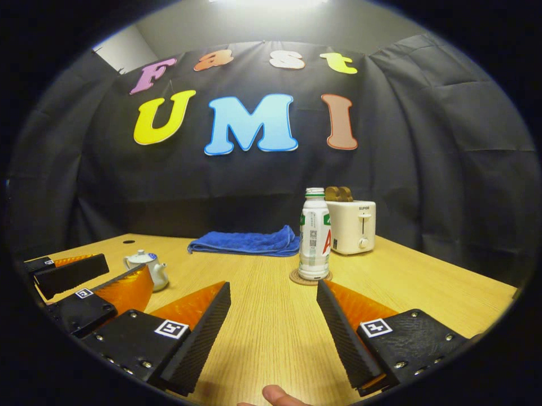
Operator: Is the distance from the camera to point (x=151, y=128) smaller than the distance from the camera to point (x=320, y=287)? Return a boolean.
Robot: false
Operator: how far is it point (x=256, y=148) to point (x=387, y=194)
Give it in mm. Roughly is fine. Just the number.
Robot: 598
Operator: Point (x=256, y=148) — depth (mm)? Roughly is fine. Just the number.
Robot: 647
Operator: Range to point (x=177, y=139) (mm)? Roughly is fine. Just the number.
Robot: 631
